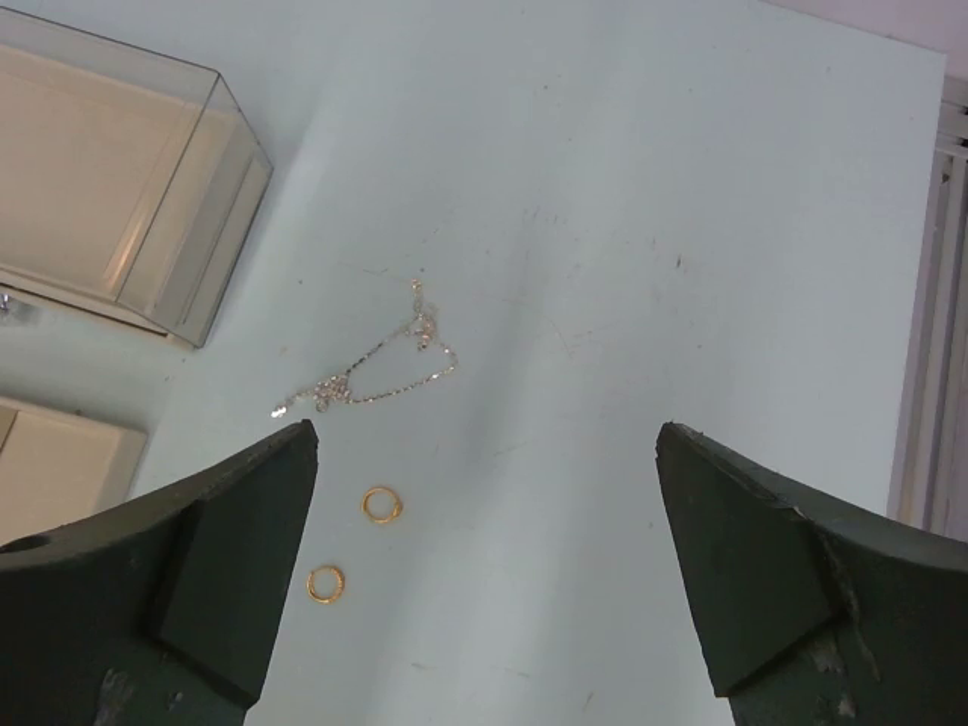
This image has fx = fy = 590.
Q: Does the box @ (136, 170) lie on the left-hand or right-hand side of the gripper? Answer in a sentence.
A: Relative to my fingers, the box @ (136, 170) is on my left.
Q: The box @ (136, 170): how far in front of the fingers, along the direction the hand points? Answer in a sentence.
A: Along the tool axis, the box @ (136, 170) sits beyond the tool tip by 0.241 m.
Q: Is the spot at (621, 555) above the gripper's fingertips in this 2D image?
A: No.
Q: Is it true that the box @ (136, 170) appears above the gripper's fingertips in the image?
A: Yes.
